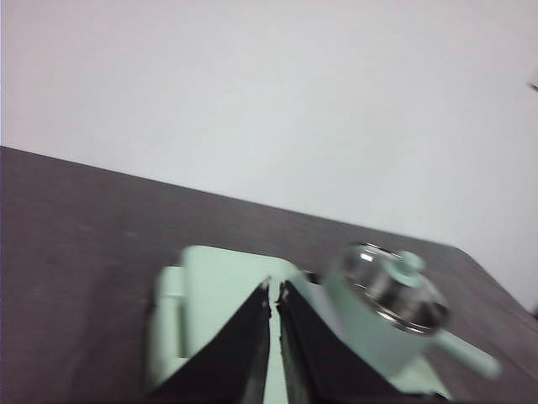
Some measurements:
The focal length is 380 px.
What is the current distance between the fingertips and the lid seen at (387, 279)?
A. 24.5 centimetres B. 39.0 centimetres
B

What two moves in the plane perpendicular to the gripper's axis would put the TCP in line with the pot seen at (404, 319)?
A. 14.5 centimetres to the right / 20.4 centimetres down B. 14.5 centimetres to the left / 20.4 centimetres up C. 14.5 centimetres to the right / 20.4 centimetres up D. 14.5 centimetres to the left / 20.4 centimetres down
A

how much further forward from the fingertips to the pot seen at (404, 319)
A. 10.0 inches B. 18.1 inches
A

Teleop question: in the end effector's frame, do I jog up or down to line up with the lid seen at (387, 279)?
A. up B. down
B

